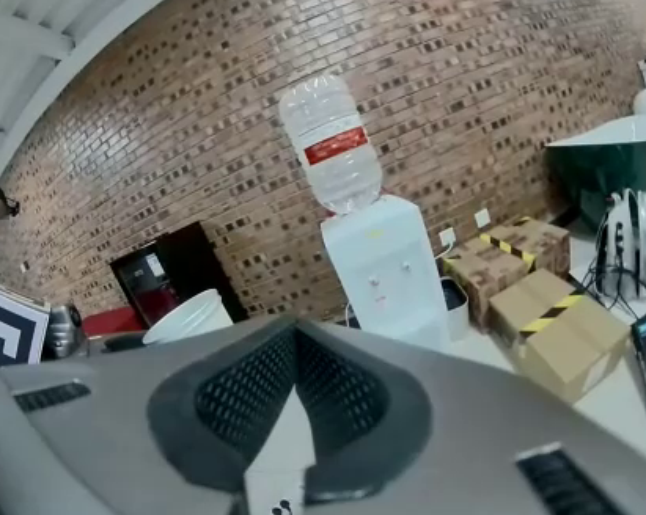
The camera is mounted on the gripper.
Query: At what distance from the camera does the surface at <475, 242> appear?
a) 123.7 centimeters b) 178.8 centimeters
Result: a
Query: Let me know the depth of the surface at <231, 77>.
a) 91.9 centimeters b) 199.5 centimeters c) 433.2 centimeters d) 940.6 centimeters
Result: a
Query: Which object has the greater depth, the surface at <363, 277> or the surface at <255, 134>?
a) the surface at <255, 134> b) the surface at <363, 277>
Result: a
